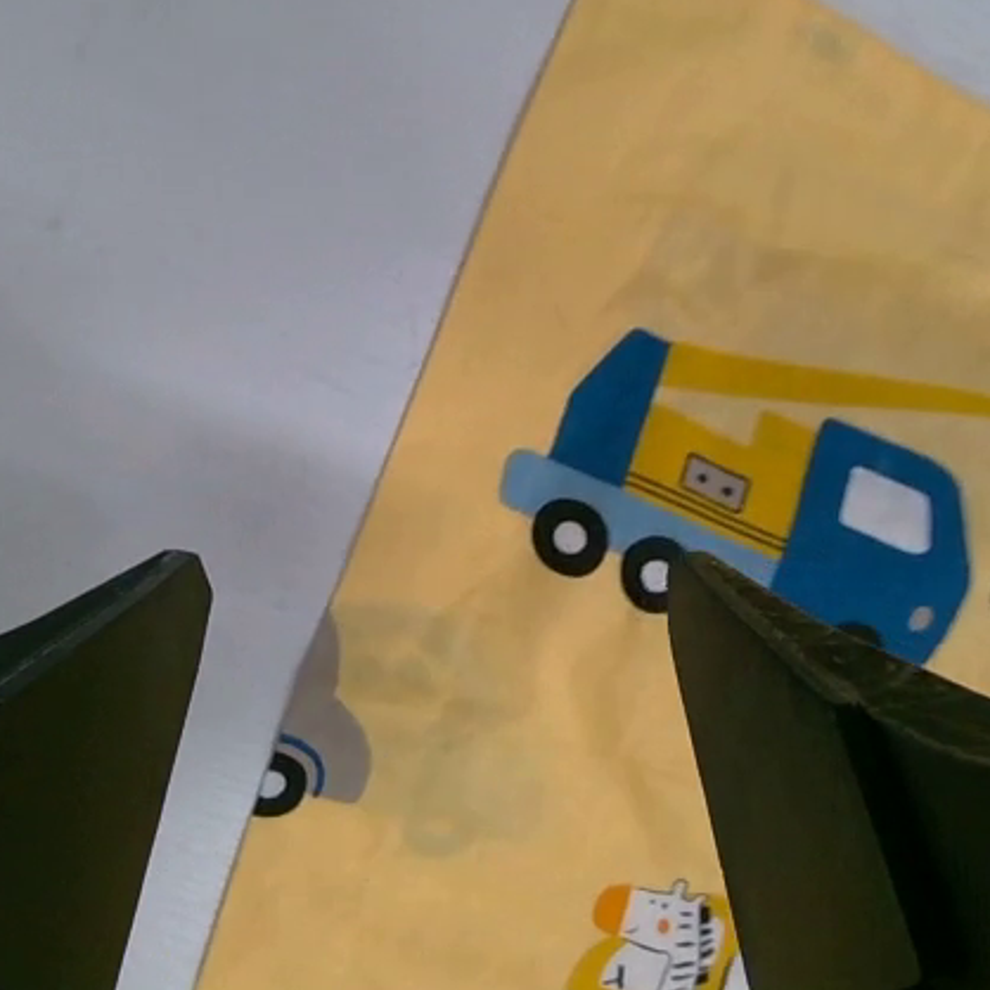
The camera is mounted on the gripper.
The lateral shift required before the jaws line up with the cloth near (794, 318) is 93 mm to the right.
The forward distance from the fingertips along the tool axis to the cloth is 103 mm.
